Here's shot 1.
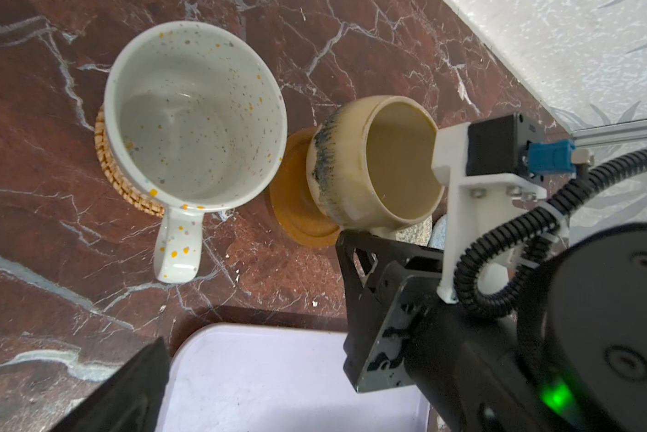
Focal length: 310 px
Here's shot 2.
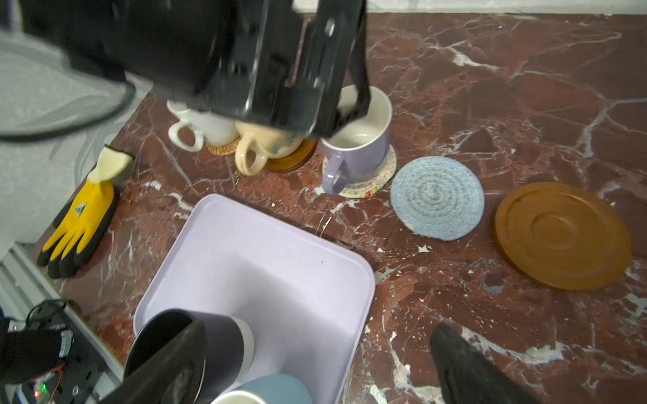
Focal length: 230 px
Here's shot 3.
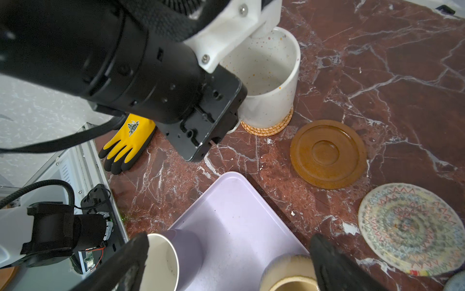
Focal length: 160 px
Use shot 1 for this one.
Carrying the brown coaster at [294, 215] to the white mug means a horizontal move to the left in the frame.
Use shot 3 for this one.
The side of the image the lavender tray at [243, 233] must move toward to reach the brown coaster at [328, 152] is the right.
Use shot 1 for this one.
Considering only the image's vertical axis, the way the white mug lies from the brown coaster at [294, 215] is up.
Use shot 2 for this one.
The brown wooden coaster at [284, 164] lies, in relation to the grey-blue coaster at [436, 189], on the left side of it in the image.
